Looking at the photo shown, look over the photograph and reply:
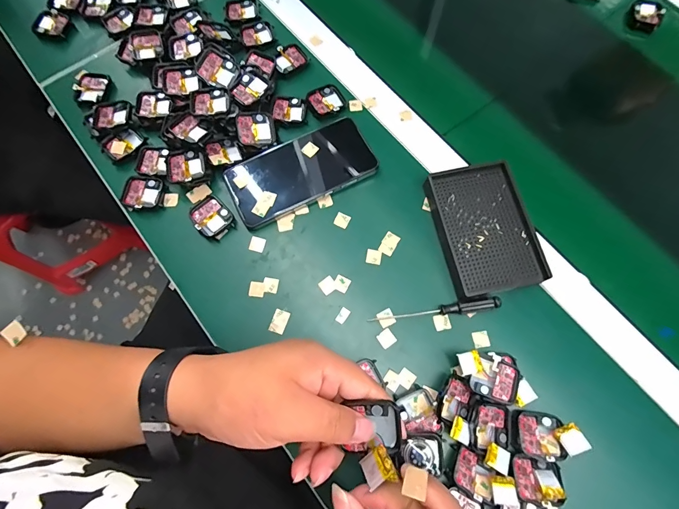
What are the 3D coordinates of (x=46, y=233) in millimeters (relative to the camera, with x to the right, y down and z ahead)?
(-914, -64, 1110)

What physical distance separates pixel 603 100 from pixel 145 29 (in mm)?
1031

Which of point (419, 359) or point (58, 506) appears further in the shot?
point (419, 359)

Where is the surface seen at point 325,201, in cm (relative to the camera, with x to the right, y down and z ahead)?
(-1.6, -6.0, 39.7)

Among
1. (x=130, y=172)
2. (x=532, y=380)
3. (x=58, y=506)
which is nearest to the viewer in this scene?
(x=58, y=506)

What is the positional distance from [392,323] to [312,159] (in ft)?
0.655

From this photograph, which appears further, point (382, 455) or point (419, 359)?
point (419, 359)

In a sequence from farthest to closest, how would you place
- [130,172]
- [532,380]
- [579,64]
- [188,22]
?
[579,64], [188,22], [130,172], [532,380]

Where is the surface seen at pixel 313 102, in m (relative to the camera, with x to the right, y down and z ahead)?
(-0.031, -0.181, 0.423)

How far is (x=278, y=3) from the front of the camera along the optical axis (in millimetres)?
488

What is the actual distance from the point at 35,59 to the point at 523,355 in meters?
0.680

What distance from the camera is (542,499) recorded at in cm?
30.0

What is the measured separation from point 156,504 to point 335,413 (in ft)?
0.423

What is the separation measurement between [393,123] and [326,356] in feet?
0.995

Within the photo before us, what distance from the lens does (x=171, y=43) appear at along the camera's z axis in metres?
0.440

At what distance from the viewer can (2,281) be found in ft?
3.600

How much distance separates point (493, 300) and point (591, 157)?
0.599 meters

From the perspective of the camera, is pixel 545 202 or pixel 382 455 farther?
pixel 545 202

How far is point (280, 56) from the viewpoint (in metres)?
0.446

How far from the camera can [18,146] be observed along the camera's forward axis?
0.610 metres

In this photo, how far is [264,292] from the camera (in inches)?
14.53

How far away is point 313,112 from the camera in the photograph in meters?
0.427

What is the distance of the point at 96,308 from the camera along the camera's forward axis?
106.3 cm
